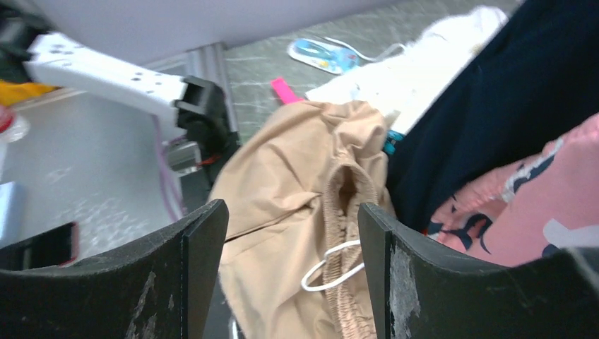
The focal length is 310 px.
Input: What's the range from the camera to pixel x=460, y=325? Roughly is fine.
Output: about 57 mm
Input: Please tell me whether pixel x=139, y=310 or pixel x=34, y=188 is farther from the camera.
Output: pixel x=34, y=188
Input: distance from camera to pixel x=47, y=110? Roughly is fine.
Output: about 701 mm
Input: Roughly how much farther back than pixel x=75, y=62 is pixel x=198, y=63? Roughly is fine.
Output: about 301 mm
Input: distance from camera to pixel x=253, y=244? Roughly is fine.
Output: about 462 mm
